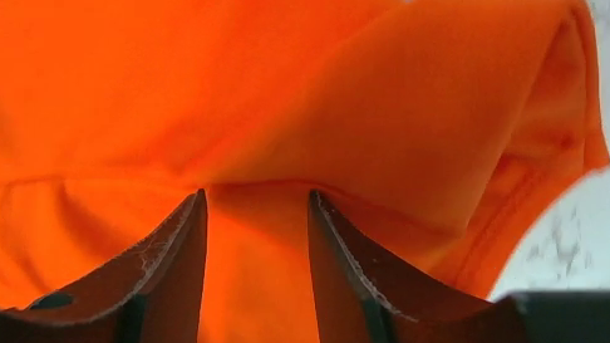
I'd like the distance from the camera to the orange cloth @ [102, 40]. Use a full sentence. Answer: In this image, the depth of the orange cloth is roughly 175 mm.
Which direction, left or right, aligns the end effector with the orange cloth? Use a full sentence. Answer: Measured against the claw, the orange cloth lies left.
